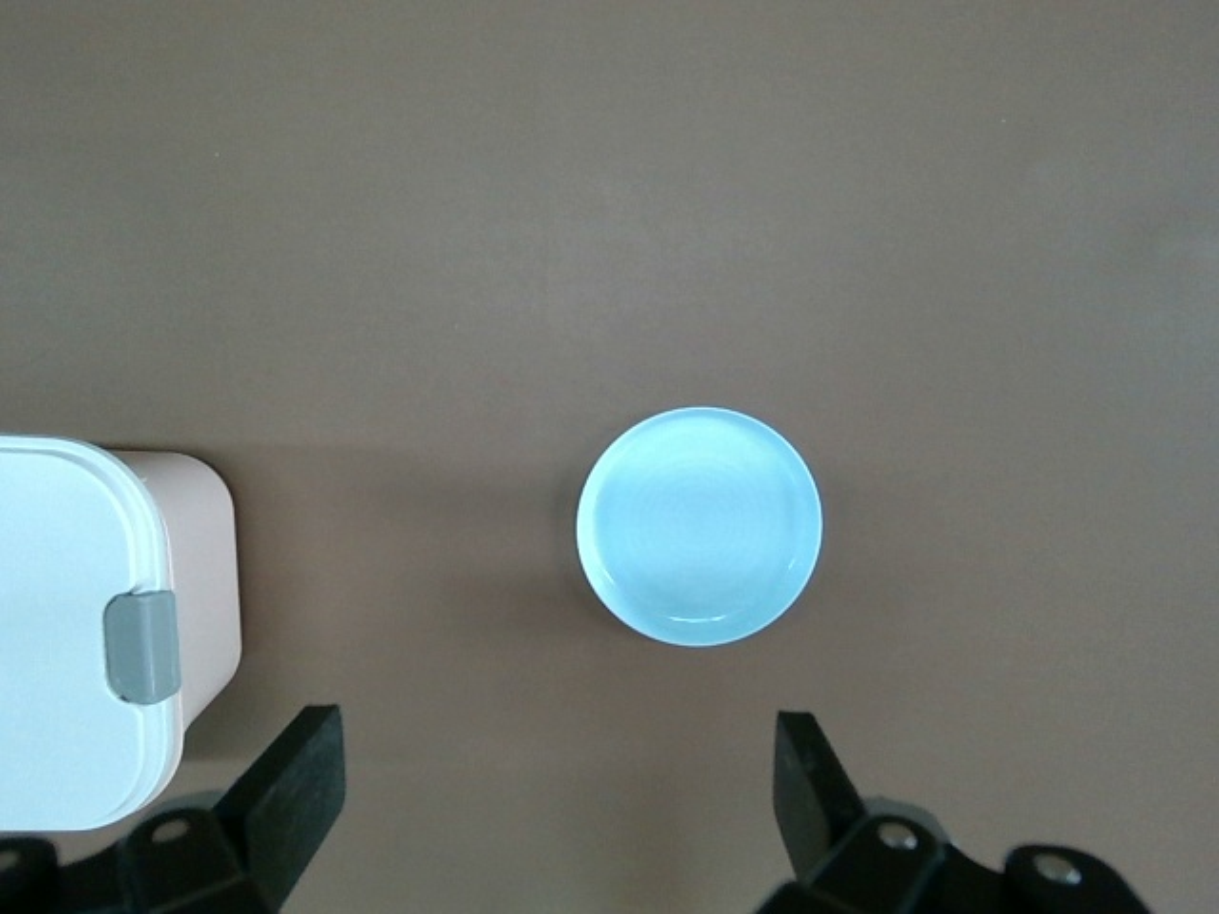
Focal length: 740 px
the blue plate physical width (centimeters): 18.6
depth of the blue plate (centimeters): 56.9
